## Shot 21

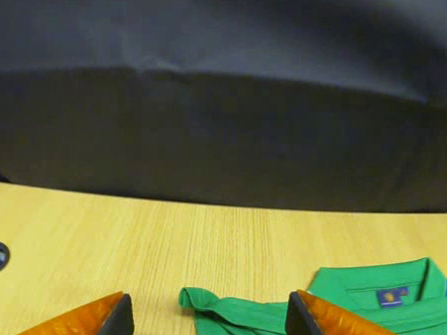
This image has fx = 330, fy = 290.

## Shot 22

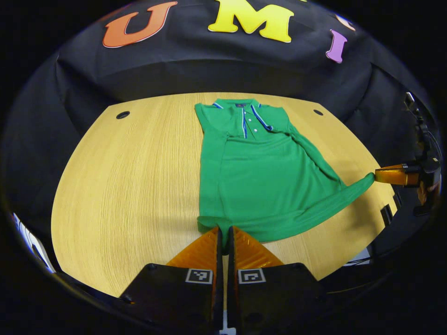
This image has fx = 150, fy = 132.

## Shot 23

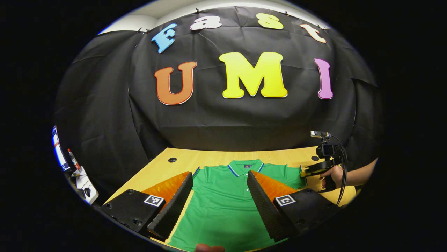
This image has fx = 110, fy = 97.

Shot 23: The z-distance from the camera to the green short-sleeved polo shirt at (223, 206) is 27.4 cm.
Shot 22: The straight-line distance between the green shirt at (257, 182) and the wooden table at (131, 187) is 24.4 cm.
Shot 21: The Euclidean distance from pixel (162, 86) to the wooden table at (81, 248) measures 20.2 cm.
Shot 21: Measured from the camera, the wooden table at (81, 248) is 29.5 cm away.
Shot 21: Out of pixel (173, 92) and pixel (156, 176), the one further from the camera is pixel (156, 176).
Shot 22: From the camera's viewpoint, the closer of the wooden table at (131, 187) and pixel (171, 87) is the wooden table at (131, 187).
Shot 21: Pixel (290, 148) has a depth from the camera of 33.6 cm.
